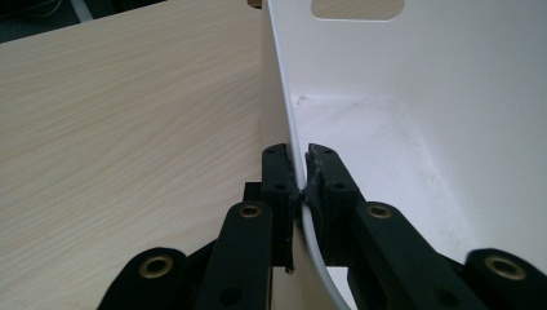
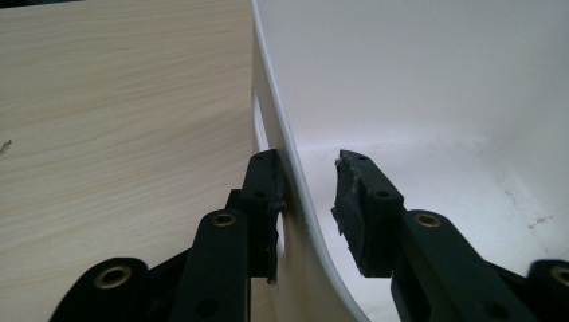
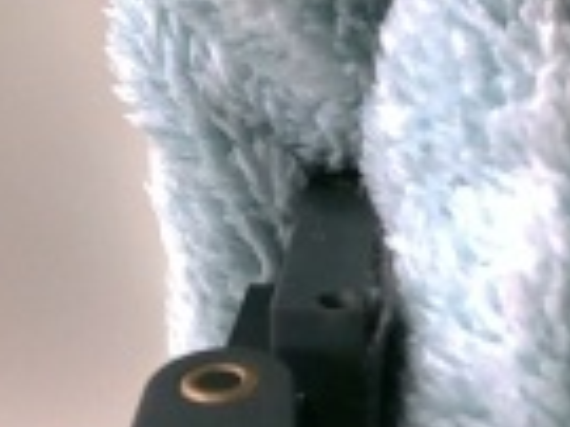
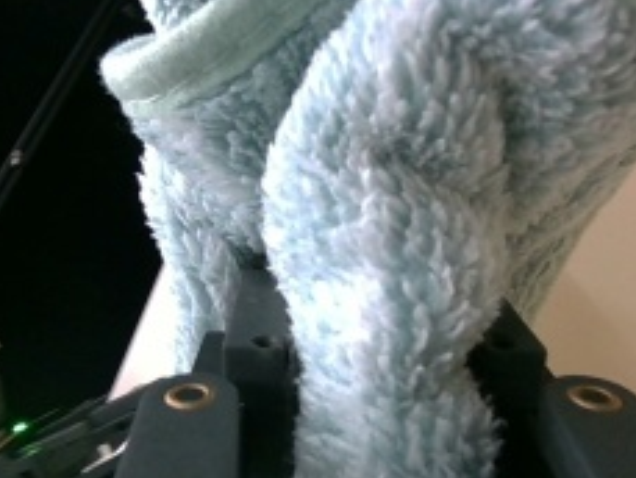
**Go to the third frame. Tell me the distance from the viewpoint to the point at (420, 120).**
7.1 cm

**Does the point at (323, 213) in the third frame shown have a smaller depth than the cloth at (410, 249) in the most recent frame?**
no

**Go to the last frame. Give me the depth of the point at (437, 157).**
6.8 cm

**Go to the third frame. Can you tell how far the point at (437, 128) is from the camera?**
7.0 cm

